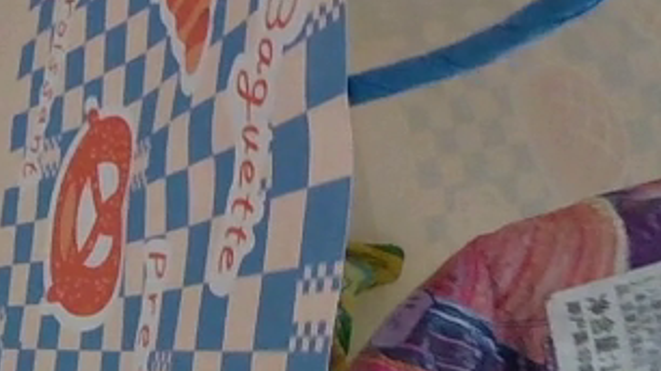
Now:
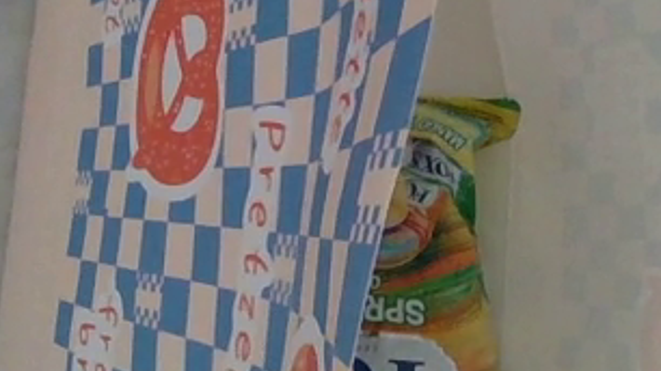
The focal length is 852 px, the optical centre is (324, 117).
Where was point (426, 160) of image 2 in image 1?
hidden
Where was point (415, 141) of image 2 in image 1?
hidden
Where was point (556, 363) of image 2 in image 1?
out of view
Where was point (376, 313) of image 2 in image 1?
out of view
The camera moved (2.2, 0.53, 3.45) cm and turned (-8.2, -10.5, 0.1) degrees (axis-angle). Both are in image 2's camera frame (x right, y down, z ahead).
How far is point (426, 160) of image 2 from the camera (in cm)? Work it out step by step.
Same point in image 1: hidden, so can't triangulate
Depth ≈ 32.2 cm
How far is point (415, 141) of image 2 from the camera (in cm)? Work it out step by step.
Same point in image 1: hidden, so can't triangulate
Depth ≈ 32.7 cm
